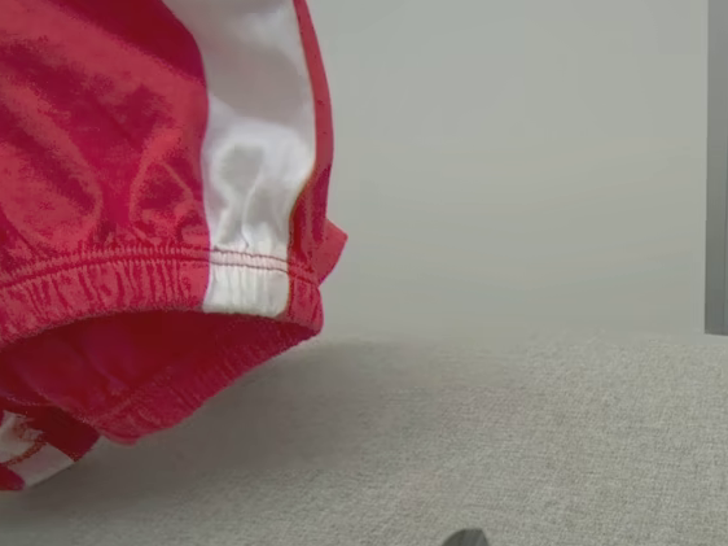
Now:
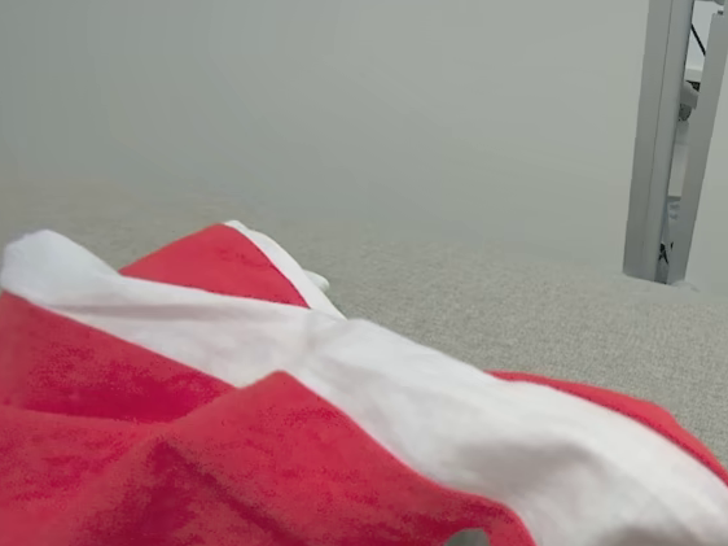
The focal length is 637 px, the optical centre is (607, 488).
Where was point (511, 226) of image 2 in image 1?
[588, 308]
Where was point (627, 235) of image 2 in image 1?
[706, 300]
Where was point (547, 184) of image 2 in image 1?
[621, 262]
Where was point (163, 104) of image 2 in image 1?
hidden
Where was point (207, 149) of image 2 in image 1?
hidden
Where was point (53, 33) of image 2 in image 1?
hidden
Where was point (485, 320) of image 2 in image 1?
[624, 410]
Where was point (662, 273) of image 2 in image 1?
out of view
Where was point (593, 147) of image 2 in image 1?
[664, 219]
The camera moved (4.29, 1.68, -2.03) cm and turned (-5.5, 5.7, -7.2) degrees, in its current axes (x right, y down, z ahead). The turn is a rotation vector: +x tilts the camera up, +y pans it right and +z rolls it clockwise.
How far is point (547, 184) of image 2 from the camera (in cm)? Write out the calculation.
Same point in image 1: (621, 262)
Lens distortion: small
Without the rotation = (621, 262) rotated by (5.5, -5.7, 7.2) degrees = (590, 190)
Shift in x = 590 - 547 = 43 px
Pixels from centre = 590 - 607 = -17 px
Depth = (focal length · move right - pixels from centre · move ahead) / shift = (637 · 4.29 - (-17) · (-2.03)) / 43 = (2732.73 - 34.51) / 43 = 2698.22 / 43 = 62.7 cm
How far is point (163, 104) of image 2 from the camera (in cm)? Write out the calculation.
Same point in image 1: hidden, so can't triangulate
Estimated depth ≈ 64.0 cm
